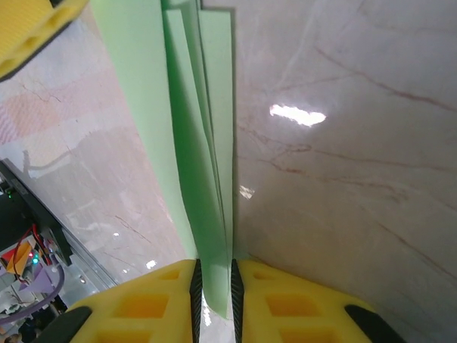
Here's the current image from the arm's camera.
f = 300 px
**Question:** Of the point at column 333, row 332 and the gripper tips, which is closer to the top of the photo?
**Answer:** the gripper tips

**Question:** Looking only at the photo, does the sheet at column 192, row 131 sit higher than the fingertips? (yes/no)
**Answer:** yes

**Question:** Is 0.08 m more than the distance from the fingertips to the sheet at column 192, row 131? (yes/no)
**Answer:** yes

